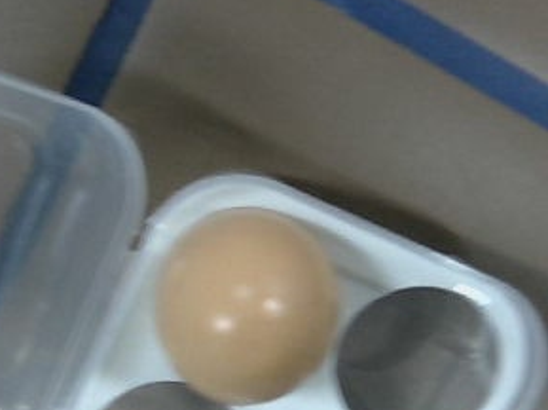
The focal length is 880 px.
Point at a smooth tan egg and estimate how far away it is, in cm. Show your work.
Position in the image: (249, 291)
Opposite edges: (246, 209), (246, 403)
Size in pixels = 403 − 209 = 194 px
Actual size ≈ 5.1 cm
Distance = focal length × actual size ÷ size in pixels = 880 × 5.1 ÷ 194 = 23.1 cm
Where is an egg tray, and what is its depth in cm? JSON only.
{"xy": [429, 380], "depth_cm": 26.4}
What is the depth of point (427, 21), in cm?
23.9
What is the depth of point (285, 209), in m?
0.245
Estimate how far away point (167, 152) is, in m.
0.244
